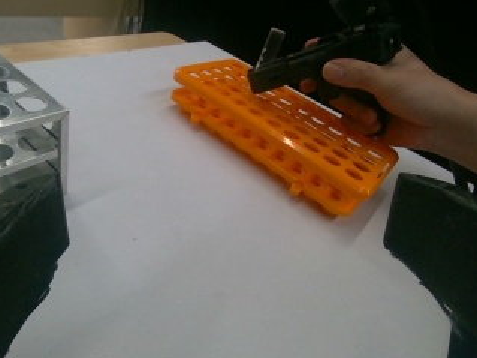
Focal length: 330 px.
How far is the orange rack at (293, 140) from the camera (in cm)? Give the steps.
Physical size ~ 23.8 cm
Edge pixels: (176, 74), (376, 191)
Size in the image = sqrt((376 - 176)**2 + (191 - 74)**2) = 232 px
Depth = focal length * physical size / size in the image = 330 * 23.8 / 232 = 33.9 cm
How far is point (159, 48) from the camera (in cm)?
54.4
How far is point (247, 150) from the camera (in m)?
0.340
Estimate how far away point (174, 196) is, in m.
0.284
